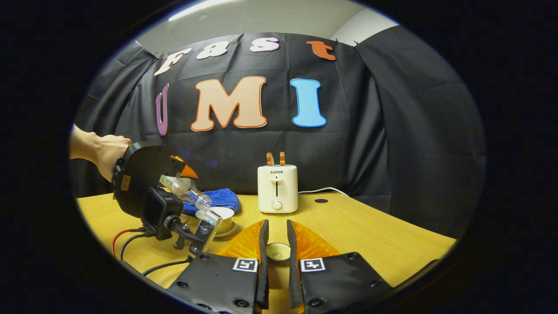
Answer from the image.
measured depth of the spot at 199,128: 60.0 cm.
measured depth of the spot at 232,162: 64.5 cm.
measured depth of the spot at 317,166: 64.6 cm.
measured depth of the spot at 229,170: 65.2 cm.
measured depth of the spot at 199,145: 61.5 cm.
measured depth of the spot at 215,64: 59.8 cm.
